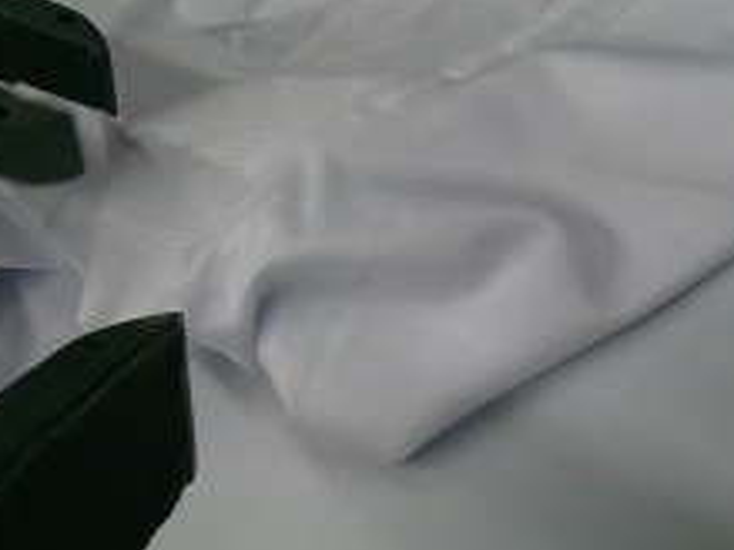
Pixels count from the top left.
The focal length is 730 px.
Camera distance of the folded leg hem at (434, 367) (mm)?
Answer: 161 millimetres.
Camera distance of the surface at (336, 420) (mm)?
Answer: 163 millimetres.
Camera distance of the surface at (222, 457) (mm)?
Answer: 185 millimetres.
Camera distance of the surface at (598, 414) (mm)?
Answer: 145 millimetres.
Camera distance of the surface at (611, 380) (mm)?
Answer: 148 millimetres.
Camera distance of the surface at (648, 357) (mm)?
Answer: 146 millimetres.
